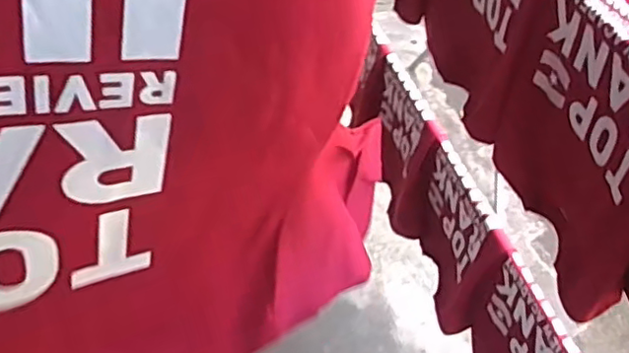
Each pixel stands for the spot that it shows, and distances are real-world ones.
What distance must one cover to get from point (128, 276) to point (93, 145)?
0.136 m

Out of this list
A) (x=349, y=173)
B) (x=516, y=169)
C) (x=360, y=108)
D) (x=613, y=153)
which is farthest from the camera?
(x=360, y=108)

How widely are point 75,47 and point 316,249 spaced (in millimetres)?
282

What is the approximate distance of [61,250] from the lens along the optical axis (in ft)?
1.321

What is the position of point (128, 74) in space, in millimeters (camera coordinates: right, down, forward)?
(-86, -51, 315)

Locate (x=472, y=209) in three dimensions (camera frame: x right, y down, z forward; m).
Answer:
(0.311, 0.067, 1.152)

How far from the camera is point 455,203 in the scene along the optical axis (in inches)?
48.65

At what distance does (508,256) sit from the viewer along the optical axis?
106.5cm

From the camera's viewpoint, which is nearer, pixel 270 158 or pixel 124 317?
pixel 270 158

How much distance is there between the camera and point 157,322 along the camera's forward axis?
19.43 inches

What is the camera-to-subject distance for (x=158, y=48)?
30.7 centimetres

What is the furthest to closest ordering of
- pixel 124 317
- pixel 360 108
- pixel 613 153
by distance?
pixel 360 108
pixel 613 153
pixel 124 317

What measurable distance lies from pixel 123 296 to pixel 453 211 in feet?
2.963

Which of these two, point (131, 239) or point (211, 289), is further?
point (211, 289)

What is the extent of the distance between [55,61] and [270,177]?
16.0 cm

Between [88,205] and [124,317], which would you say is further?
[124,317]

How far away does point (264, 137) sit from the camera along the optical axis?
0.382 meters

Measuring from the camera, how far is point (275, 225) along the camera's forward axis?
1.559ft

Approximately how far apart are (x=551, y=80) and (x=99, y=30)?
2.077 feet

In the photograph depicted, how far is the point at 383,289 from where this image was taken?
1.839 meters

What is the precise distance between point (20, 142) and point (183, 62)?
82 millimetres

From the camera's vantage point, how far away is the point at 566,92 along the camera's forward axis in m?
0.737

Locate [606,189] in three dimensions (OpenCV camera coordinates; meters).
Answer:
(0.357, 0.020, 0.685)
